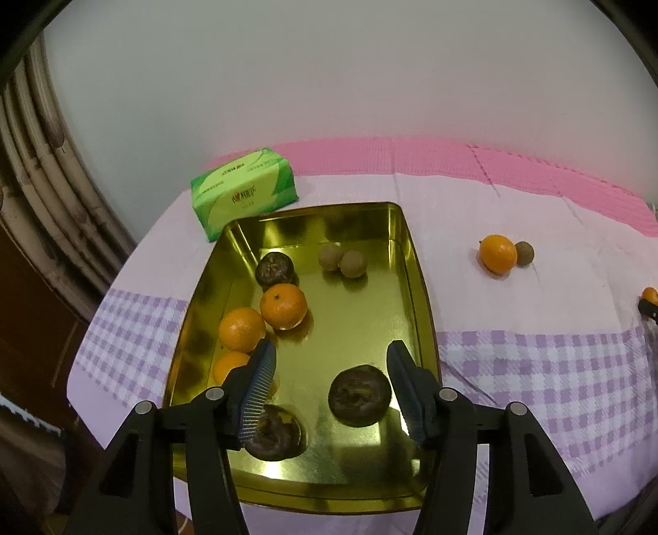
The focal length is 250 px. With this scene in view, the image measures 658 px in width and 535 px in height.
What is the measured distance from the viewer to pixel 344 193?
0.328 m

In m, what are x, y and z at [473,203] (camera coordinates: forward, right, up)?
(0.282, 0.188, 0.098)

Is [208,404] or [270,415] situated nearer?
[208,404]

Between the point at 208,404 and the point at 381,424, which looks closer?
the point at 208,404

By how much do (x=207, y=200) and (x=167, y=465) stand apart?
0.923 ft

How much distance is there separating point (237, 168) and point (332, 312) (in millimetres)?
225

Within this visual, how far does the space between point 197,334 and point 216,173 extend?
22.5 cm

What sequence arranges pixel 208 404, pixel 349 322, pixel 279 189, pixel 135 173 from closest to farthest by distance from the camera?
pixel 208 404, pixel 349 322, pixel 279 189, pixel 135 173

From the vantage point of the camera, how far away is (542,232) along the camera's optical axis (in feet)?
0.774

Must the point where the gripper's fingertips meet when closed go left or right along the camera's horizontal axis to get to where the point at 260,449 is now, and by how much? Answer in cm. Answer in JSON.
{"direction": "left", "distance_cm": 4.4}

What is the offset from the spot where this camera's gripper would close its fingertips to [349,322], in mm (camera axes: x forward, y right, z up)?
(76, 16, -1)

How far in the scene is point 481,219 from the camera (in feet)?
0.862

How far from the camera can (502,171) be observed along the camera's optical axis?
32.8 centimetres

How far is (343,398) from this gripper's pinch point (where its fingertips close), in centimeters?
4.5

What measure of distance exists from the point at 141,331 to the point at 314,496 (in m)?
0.249

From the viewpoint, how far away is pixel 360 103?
0.386 meters

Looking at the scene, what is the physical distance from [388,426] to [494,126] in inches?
20.42

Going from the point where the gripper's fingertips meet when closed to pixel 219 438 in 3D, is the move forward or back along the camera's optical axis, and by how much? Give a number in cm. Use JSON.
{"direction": "back", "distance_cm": 7.3}

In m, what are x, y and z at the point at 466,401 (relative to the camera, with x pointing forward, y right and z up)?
(0.069, 0.046, -0.041)

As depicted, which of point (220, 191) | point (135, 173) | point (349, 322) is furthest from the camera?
point (135, 173)

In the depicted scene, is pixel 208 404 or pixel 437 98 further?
pixel 437 98

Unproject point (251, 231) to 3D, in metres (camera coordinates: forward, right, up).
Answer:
(0.251, -0.082, 0.049)

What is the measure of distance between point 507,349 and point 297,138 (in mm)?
509

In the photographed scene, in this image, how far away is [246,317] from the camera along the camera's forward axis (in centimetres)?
18.6

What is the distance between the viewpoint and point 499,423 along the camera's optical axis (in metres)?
0.062

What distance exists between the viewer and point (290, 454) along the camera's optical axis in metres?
0.145

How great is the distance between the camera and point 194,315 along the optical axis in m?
0.181
